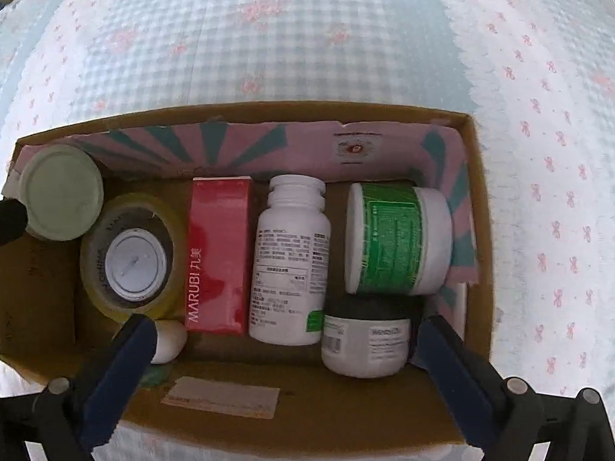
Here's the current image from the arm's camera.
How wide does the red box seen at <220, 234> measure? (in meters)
0.040 meters
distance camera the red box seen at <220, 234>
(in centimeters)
18.5 centimeters
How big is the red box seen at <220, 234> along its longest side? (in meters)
0.094 meters
